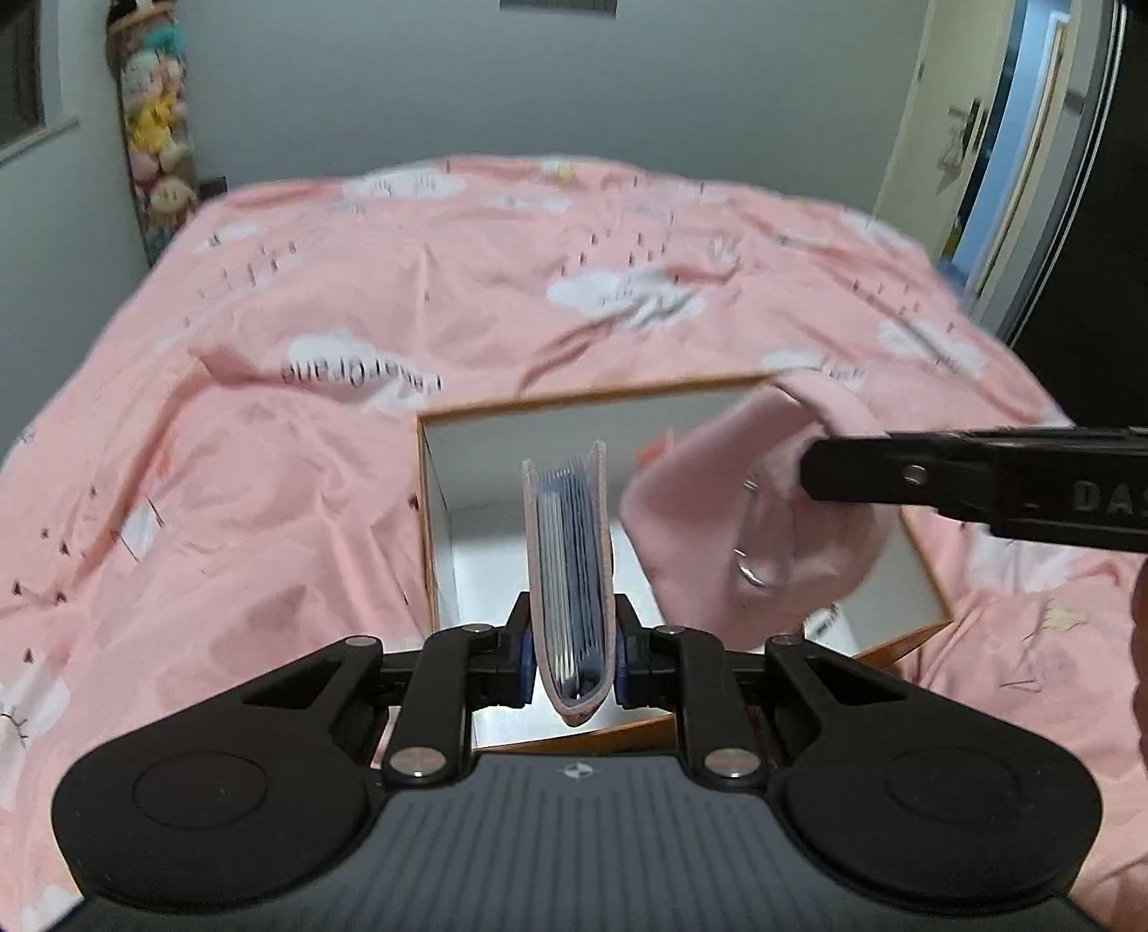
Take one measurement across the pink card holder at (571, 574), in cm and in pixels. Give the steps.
Actual size ≈ 2.0 cm
Opposite edges: (529, 587), (612, 582)
Apparent size = √((612 − 529)² + (587 − 582)²) = 83 px
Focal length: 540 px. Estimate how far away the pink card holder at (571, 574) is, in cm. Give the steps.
Depth = focal length × actual size ÷ apparent size = 540 × 2.0 ÷ 83 = 13.0 cm
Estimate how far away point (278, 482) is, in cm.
36.5
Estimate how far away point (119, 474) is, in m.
0.351
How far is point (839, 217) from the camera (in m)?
1.010
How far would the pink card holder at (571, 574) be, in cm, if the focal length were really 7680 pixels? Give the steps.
Depth = focal length × actual size ÷ apparent size = 7680 × 2.0 ÷ 83 = 185.1 cm
